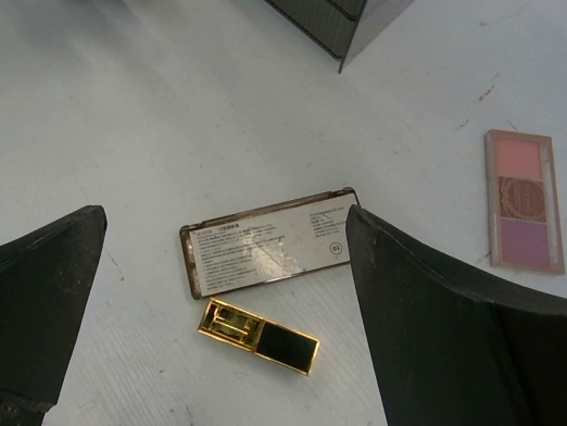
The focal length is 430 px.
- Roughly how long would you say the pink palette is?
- 4.0 inches
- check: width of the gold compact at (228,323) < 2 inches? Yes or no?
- yes
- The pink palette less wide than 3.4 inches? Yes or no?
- yes
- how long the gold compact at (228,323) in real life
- 2.9 inches
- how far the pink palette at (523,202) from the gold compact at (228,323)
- 9.0 inches
